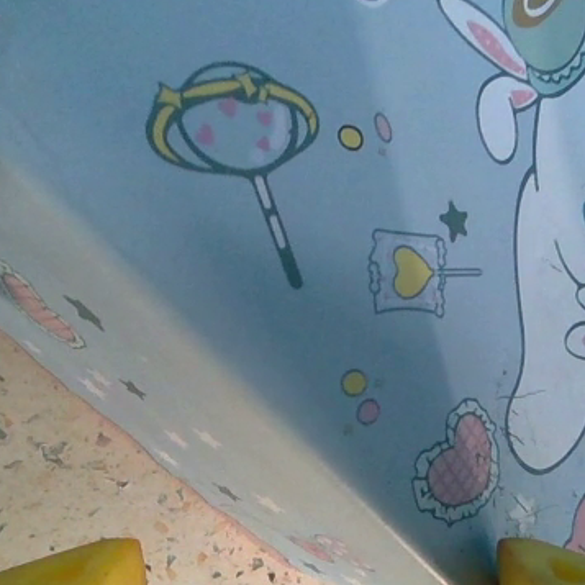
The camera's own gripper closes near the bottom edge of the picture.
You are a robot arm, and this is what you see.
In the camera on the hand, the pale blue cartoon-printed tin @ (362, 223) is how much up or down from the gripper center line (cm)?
up by 5
